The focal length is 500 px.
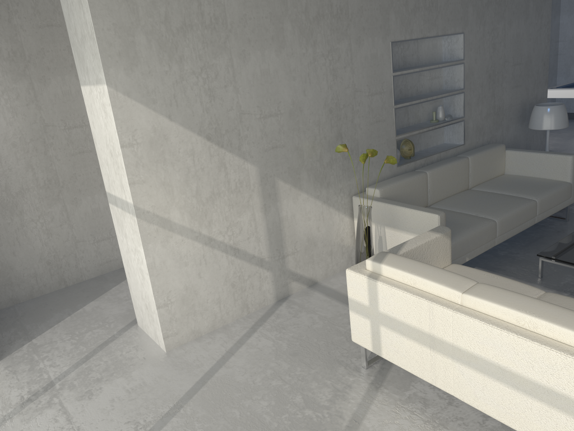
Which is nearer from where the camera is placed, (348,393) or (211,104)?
(348,393)

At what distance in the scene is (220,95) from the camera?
3.03m

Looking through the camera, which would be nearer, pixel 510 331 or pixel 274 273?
pixel 510 331

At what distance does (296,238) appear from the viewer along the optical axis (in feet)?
11.8

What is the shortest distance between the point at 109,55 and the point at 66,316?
6.93ft

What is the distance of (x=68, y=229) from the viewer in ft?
13.8

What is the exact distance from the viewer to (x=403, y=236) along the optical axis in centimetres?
350

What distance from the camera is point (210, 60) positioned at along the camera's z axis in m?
2.95

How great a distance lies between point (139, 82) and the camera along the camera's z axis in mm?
2720

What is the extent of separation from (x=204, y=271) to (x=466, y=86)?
2.92m

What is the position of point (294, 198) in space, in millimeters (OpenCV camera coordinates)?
(54, -117, 3523)

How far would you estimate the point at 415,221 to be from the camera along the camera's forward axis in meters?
3.37

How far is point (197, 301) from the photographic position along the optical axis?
3.20 metres

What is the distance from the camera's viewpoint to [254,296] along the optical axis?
11.4 ft

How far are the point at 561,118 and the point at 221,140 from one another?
3376 mm

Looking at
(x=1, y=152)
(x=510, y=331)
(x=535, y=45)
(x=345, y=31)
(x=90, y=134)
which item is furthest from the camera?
(x=535, y=45)

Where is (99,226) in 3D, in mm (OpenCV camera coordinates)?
(-1647, 96, 4367)

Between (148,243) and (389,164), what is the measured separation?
6.81 feet

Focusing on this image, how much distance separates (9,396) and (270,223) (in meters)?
1.88

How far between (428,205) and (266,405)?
7.43 feet

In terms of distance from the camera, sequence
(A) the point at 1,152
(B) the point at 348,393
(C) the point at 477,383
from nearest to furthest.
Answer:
(C) the point at 477,383
(B) the point at 348,393
(A) the point at 1,152

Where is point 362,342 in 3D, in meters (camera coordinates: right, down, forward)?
(0.40, 0.68, 2.66)

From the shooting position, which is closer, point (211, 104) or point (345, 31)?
point (211, 104)
